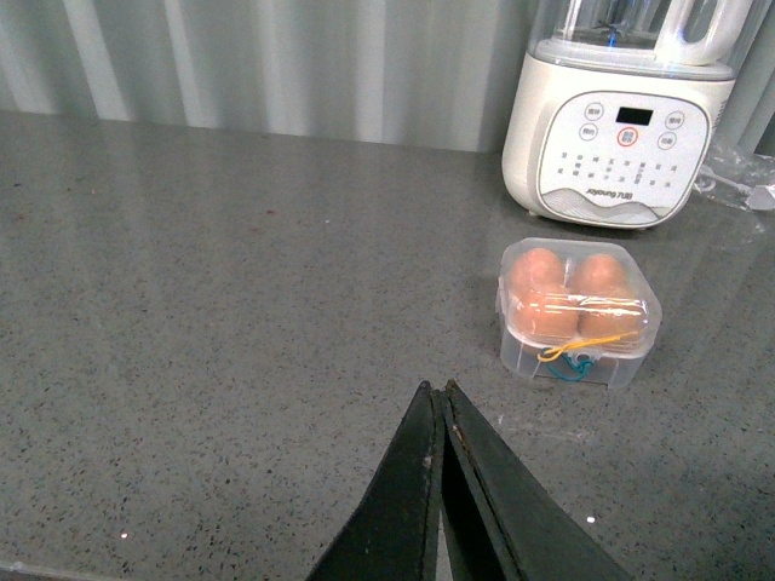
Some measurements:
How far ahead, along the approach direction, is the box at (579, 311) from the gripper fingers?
For the fingertips to be even with the box at (579, 311), the arm must advance 18.9cm.
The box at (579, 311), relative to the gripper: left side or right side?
Aligning the TCP with the box at (579, 311) requires a shift to the right.
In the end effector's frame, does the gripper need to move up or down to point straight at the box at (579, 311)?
To aim directly at the box at (579, 311), the end effector must shift, in its own frame, down.
